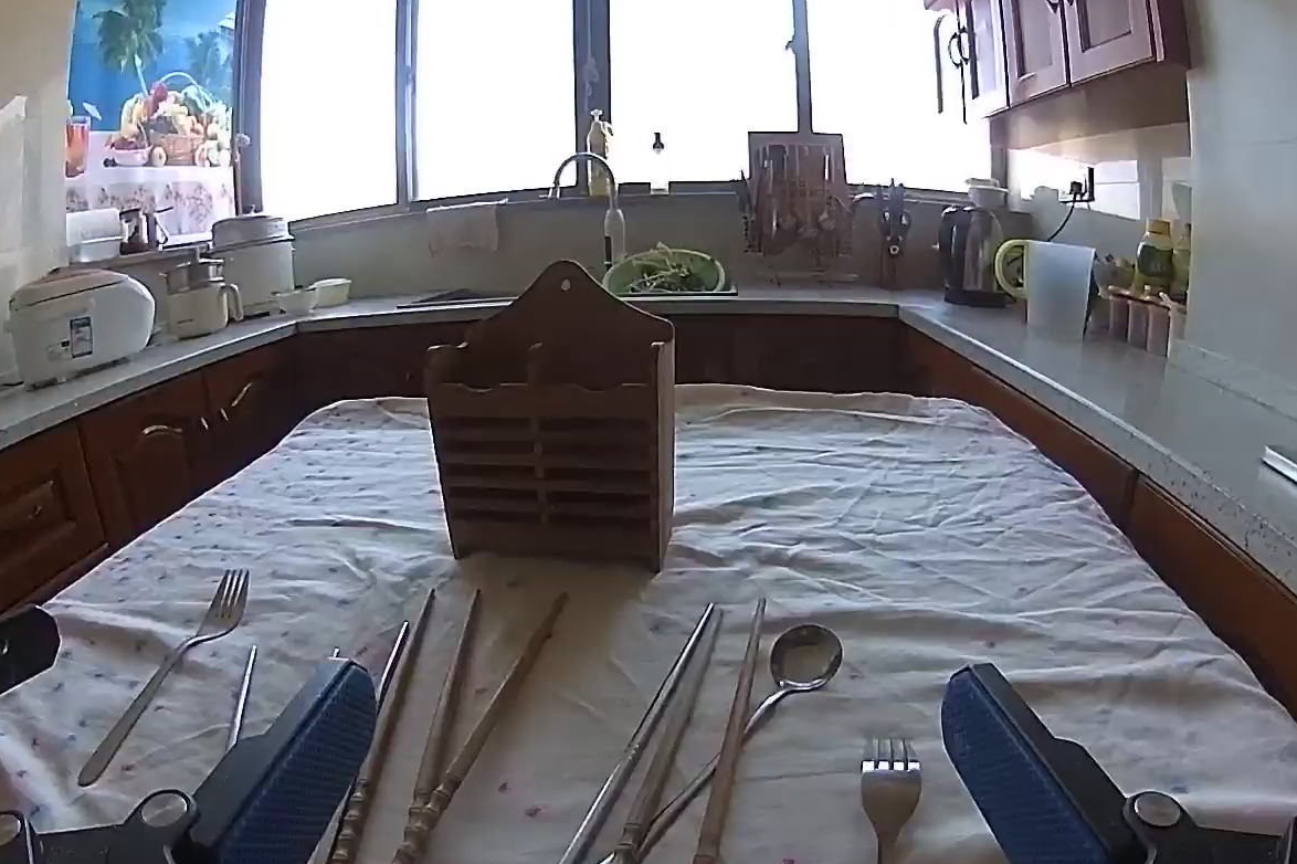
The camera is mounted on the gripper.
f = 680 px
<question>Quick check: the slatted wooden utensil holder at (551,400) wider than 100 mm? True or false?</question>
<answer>True.</answer>
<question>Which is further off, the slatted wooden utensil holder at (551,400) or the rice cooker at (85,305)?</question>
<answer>rice cooker</answer>
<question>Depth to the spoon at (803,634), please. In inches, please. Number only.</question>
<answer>13.1</answer>
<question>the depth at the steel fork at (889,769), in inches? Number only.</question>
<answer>9.1</answer>
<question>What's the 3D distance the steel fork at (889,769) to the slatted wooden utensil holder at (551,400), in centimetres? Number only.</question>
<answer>27.0</answer>
